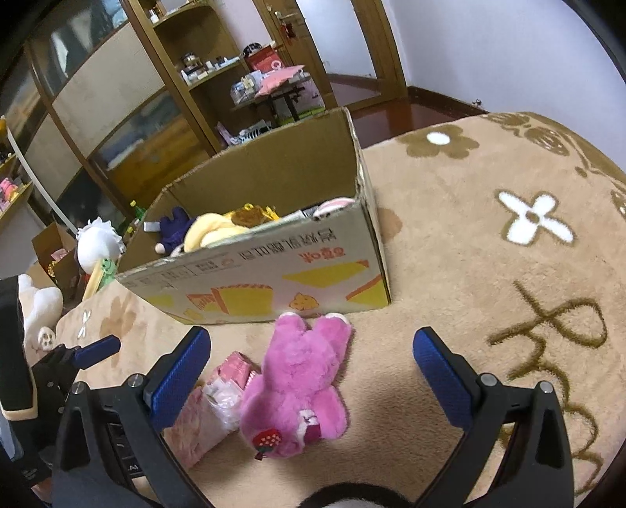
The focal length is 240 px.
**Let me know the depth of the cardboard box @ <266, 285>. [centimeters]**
15.9 cm.

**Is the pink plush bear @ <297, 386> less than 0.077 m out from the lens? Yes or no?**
No.

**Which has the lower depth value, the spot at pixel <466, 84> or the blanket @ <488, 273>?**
The blanket @ <488, 273>.

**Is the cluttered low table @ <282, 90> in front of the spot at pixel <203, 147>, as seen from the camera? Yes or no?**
Yes.

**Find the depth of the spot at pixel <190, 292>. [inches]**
7.0 in.

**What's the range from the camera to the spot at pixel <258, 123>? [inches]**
47.2 in.

